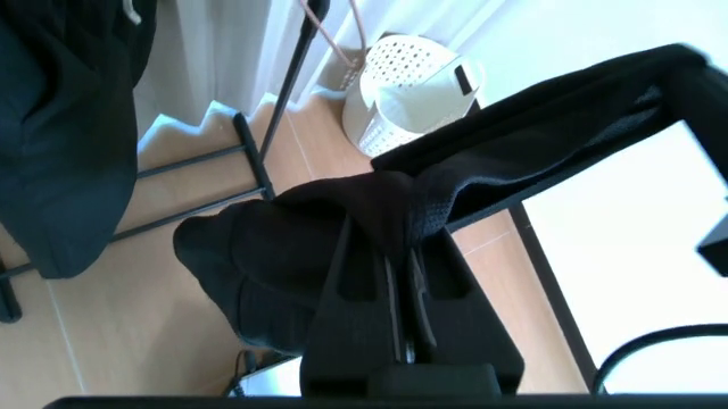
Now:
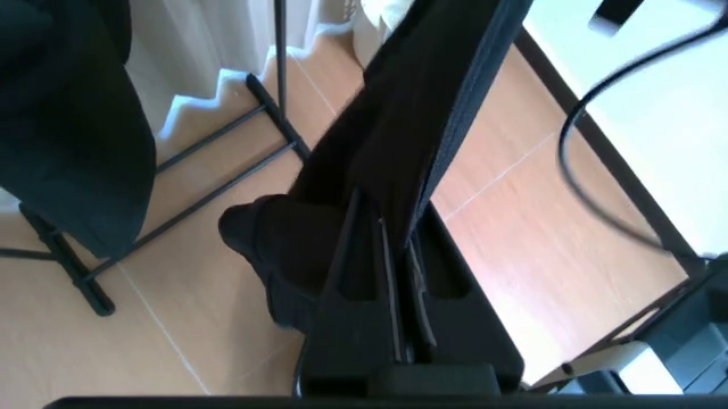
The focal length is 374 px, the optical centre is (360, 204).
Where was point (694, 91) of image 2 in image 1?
[617, 232]
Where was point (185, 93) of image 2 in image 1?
[171, 115]
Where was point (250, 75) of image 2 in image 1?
[240, 114]
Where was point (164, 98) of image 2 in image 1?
[149, 114]
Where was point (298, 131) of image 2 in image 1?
[271, 178]
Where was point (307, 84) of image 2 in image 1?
[291, 136]
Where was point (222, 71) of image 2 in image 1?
[213, 102]
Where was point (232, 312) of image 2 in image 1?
[153, 345]
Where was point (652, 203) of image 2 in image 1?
[571, 319]
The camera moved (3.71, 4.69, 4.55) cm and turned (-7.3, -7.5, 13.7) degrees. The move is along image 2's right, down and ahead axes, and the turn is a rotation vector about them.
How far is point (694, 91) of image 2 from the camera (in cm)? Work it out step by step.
Same point in image 1: (617, 232)
Lens distortion: small
Corrected for the turn = (617, 232) rotated by (7.3, 7.5, -13.7) degrees = (693, 110)
Parallax in y = 110 - 91 = 19 px
Pixels from centre = 110 - 204 = -94 px
Depth = (focal length * move down - pixels from centre * move ahead) / parallax = (374 * 4.69 - (-94) * 4.55) / 19 = (1754.06 - (-427.7)) / 19 = 2181.76 / 19 = 114.8 cm
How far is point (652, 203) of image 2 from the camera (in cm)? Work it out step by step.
Same point in image 1: (571, 319)
Lens distortion: small
Corrected for the turn = (571, 319) rotated by (7.3, 7.5, -13.7) degrees = (653, 215)
Parallax in y = 215 - 203 = 12 px
Pixels from centre = 215 - 204 = 11 px
Depth = (focal length * move down - pixels from centre * move ahead) / parallax = (374 * 4.69 - 11 * 4.55) / 12 = (1754.06 - 50.05) / 12 = 1704.01 / 12 = 142.0 cm
